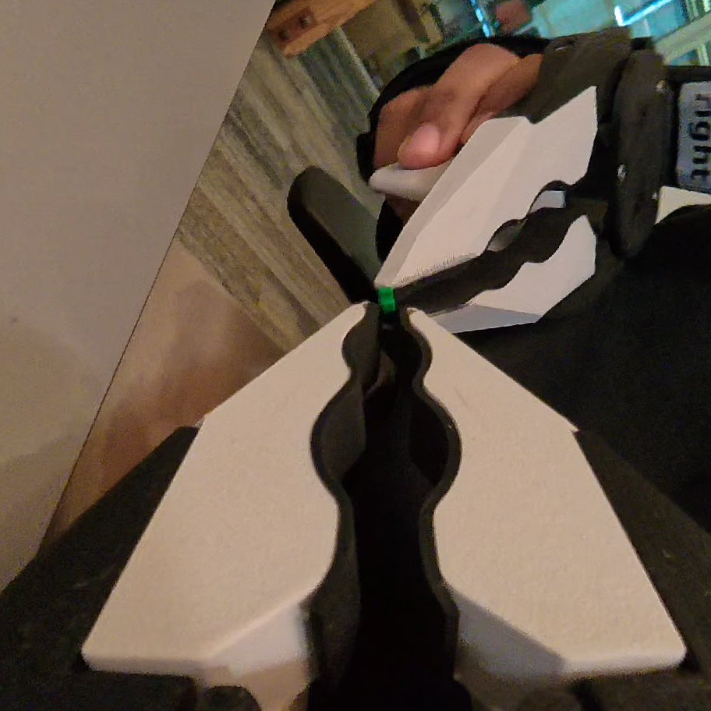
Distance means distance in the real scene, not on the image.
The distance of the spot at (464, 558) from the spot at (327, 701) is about 0.10 m.
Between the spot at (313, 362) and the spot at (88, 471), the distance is 0.06 m.
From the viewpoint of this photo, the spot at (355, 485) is 0.19 m away.
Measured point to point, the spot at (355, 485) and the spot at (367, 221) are 0.26 m apart.
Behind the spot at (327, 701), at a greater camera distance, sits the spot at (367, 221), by 0.27 m.
